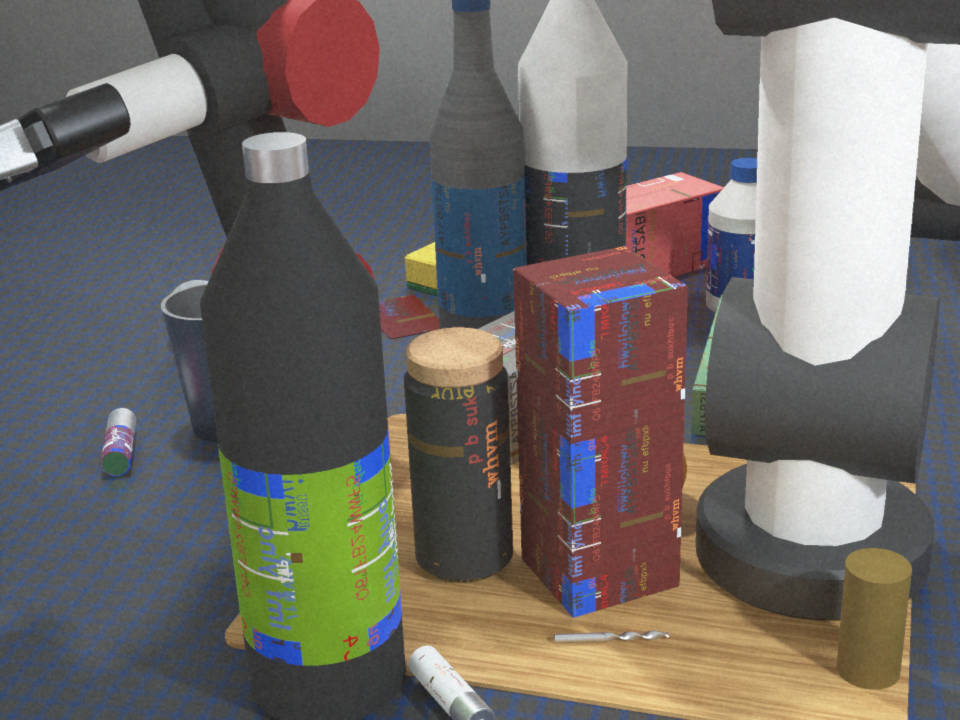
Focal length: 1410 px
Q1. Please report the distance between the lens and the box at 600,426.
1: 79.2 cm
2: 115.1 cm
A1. 1

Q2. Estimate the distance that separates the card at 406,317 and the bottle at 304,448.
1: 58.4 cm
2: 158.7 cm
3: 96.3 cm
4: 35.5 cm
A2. 1

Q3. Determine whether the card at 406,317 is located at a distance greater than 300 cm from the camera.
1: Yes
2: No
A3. 2

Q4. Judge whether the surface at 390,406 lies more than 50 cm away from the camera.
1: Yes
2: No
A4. 1

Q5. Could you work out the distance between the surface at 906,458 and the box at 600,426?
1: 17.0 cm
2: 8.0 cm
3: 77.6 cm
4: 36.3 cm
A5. 1

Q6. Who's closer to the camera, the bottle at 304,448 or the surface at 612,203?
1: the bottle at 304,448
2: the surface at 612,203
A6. 1

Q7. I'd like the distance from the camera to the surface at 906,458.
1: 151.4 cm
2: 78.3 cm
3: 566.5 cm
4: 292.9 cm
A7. 2

